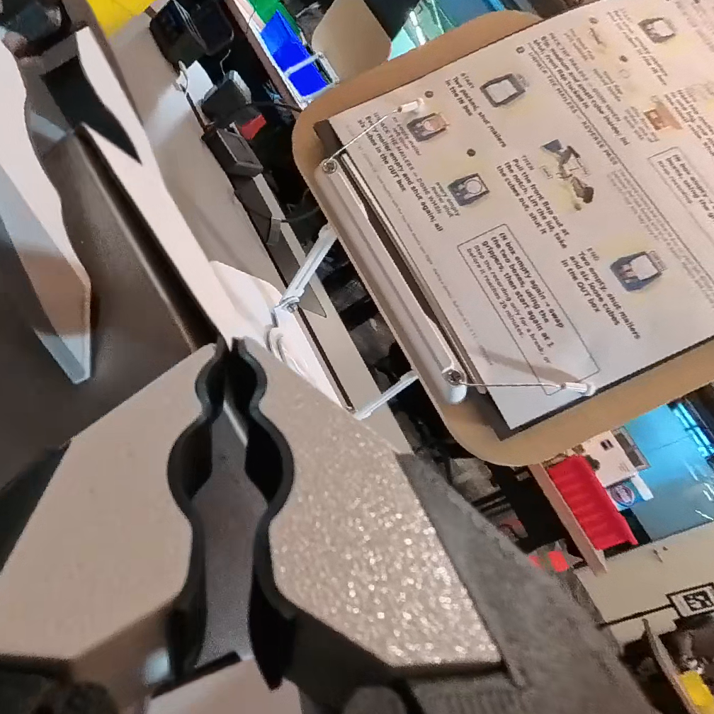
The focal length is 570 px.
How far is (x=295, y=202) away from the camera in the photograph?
7.420ft

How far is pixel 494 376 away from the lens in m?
0.435

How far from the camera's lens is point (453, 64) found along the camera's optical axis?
513mm

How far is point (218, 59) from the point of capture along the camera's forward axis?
229.9 cm

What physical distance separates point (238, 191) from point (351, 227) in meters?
0.336

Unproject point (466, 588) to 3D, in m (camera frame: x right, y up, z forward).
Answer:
(0.013, -0.029, 0.075)

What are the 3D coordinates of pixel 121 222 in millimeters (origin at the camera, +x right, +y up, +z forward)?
(-68, 39, 155)

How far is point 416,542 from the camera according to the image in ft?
0.265

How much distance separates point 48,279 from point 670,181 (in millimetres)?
483

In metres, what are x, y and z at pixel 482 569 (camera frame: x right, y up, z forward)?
(0.015, -0.028, 0.078)

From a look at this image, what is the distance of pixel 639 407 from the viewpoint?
446mm

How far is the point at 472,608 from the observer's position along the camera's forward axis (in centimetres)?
7.3

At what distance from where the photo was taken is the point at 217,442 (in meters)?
0.148

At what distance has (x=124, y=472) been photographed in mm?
83
